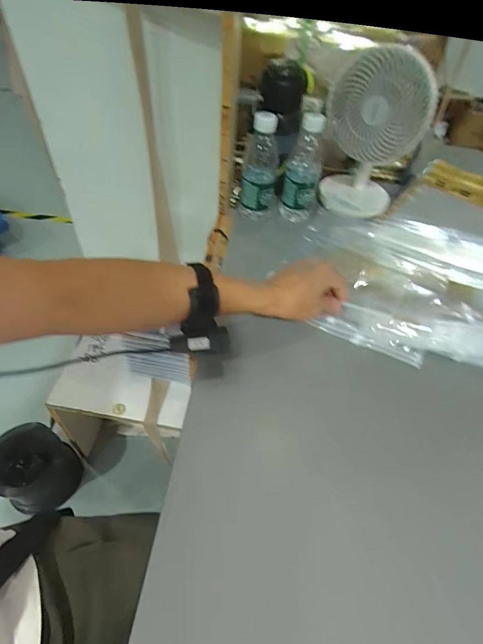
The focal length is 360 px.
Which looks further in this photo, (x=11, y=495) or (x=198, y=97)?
(x=11, y=495)

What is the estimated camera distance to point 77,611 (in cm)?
37.3

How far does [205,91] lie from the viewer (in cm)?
42.0

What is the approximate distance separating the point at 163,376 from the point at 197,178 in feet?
1.560

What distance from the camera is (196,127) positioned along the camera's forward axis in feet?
1.921

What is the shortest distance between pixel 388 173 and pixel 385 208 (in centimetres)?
18.1

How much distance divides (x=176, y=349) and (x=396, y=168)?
0.673 metres

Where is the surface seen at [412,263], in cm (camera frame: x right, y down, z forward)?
(27.9, -9.5, 57.8)

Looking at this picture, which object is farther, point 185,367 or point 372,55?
point 185,367

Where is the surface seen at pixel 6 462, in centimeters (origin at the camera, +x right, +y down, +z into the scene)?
(-58.7, 35.1, 89.1)

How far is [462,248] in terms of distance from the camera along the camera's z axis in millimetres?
589

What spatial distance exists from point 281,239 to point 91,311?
41.1 centimetres

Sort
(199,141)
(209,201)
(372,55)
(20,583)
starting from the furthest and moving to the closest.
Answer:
(209,201) → (199,141) → (372,55) → (20,583)

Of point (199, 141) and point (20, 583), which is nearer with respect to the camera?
point (20, 583)

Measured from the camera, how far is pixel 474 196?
2.367ft

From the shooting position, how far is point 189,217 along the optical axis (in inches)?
39.99

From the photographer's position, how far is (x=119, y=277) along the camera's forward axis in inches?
14.24

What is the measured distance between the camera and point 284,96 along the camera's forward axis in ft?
2.019

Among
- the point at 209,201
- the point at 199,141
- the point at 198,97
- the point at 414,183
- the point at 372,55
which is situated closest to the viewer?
the point at 198,97

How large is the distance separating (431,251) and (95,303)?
0.530 metres

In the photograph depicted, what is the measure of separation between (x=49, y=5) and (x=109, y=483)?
993 millimetres

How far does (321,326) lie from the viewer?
50.4 cm

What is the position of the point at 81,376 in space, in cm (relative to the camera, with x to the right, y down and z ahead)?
(-38.3, 13.1, 85.1)
